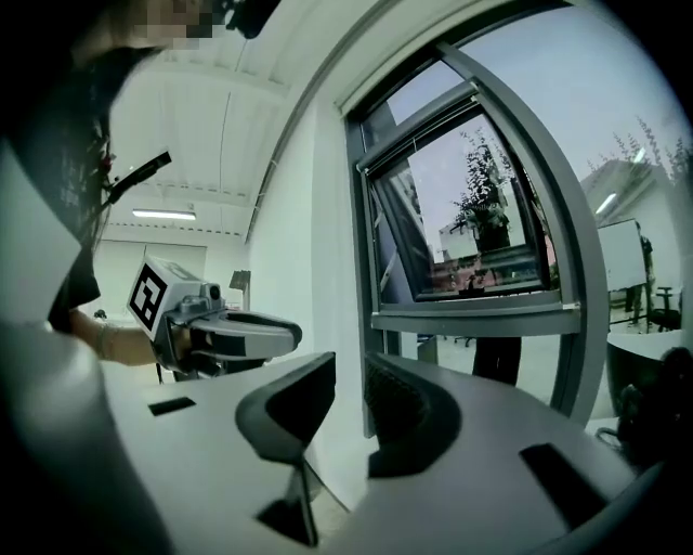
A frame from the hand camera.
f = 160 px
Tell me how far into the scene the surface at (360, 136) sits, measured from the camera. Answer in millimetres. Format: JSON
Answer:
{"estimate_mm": 979}
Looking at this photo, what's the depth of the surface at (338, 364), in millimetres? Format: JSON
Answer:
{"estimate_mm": 637}
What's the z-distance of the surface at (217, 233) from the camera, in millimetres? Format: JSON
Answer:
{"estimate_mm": 3499}
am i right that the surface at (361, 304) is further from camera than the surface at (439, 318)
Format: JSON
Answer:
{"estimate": true}
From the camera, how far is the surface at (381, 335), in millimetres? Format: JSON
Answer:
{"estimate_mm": 774}
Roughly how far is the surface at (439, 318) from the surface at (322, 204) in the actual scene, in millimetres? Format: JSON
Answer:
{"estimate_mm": 664}
